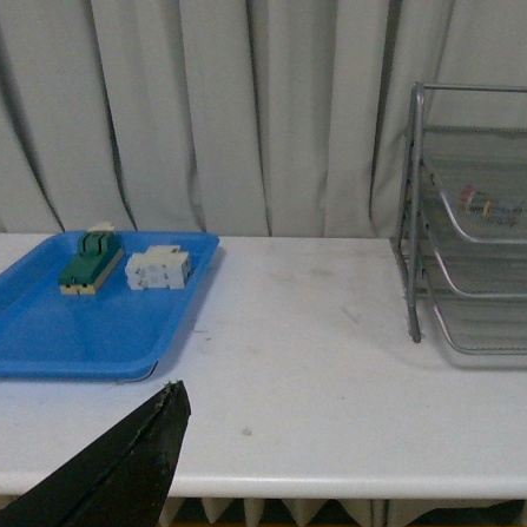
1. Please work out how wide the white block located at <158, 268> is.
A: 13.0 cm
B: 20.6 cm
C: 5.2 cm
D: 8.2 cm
D
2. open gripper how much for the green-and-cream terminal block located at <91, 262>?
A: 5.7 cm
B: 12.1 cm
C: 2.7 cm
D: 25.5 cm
A
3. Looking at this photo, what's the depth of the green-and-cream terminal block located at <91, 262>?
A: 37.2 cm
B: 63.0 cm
B
